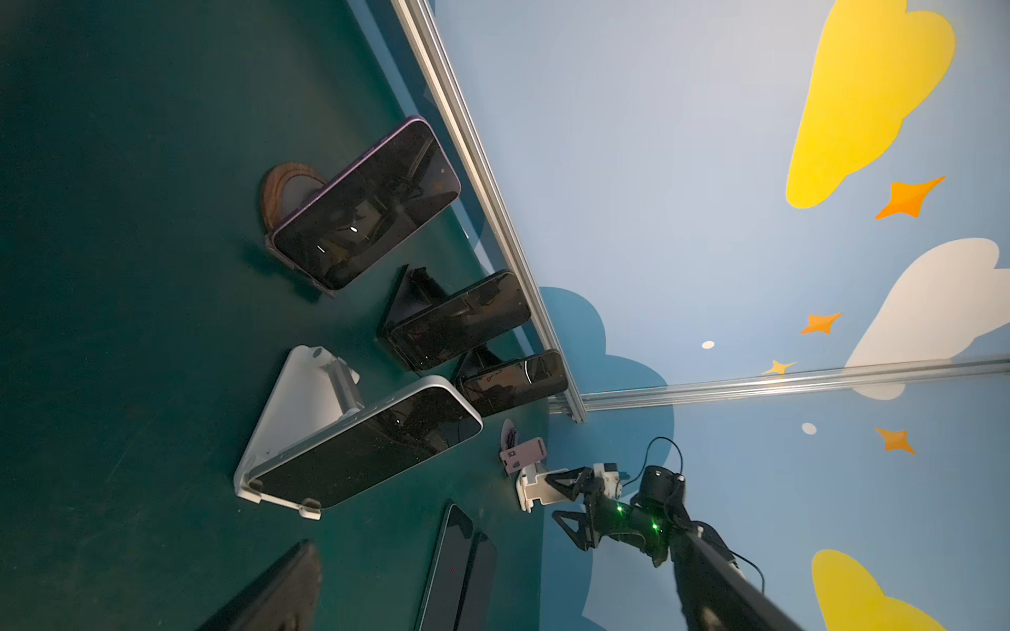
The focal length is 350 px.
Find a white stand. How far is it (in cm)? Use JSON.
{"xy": [313, 395], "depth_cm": 28.1}
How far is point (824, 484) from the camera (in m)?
0.692
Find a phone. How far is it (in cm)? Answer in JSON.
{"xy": [397, 185], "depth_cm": 26.4}
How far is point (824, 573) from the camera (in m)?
0.617
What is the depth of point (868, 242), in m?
0.538
